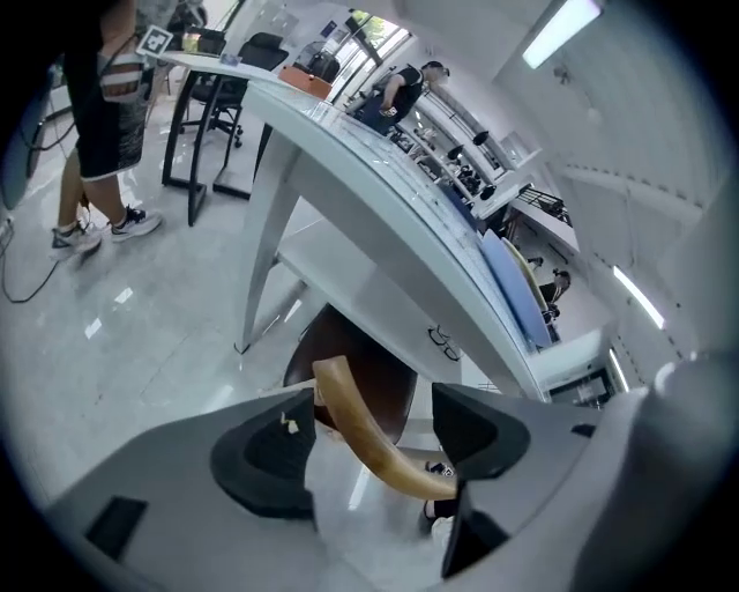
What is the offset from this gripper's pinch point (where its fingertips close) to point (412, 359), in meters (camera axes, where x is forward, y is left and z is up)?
(0.241, -0.078, -0.071)

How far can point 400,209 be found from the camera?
103mm

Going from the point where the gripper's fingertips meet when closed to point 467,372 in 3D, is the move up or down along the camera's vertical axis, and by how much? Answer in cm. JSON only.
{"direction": "down", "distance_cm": 17.2}

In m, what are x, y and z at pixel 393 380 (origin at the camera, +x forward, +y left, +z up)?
(0.488, -0.063, -0.240)

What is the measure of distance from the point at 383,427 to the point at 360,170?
0.52 m

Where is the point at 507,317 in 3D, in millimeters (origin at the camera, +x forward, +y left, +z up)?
(171, -156, -20)

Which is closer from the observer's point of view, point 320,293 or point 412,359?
point 320,293

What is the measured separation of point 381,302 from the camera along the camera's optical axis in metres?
0.37

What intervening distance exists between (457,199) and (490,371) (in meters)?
0.70

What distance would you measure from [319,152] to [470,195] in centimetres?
300.1

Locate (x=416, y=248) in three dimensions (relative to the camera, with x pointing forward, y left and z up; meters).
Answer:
(0.116, -0.031, 0.036)

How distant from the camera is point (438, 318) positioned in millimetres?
184

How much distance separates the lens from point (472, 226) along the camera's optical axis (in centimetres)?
66.5

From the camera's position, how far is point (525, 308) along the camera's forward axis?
197mm

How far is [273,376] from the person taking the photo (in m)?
0.63

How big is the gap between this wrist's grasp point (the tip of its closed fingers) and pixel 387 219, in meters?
0.11

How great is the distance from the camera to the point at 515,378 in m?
0.17

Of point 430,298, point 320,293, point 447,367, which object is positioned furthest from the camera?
point 447,367

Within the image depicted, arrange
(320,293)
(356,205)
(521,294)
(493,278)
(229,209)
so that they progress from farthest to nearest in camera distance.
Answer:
(229,209), (320,293), (493,278), (521,294), (356,205)

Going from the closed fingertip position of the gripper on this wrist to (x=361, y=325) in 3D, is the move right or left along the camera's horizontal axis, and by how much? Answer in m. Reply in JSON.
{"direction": "left", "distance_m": 0.026}

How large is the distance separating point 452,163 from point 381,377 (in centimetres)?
312.3

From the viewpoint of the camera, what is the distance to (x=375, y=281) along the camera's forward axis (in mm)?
388

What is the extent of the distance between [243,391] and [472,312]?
76.9 centimetres

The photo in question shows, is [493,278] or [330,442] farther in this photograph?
[330,442]

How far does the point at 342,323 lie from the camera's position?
46.9 centimetres

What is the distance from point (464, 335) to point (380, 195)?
16.6cm
